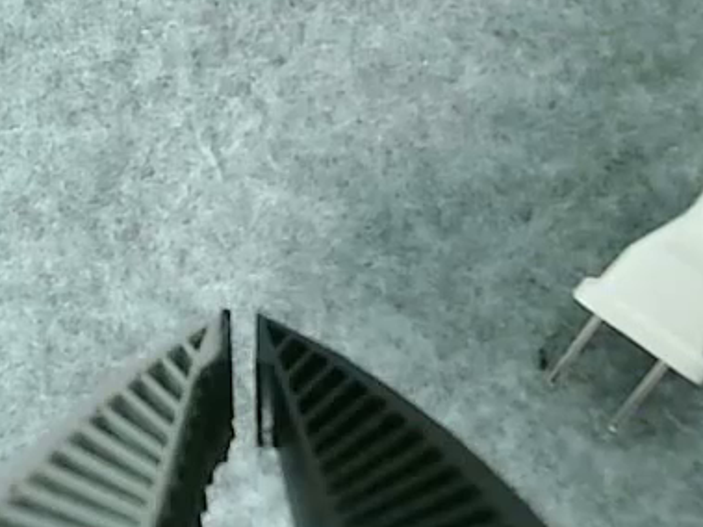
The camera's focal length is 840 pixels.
real distance pixel [542, 353] to pixel [242, 249] ... 5.6 centimeters
Distance (the plug at [677, 294], pixel [661, 522]) ... 3.9 centimeters
pixel [242, 249] depth value ... 15.2 centimeters
pixel [542, 353] distance from lens ... 14.2 centimeters
proximity winner pixel [104, 6] vs the plug at [677, 294] ... the plug at [677, 294]
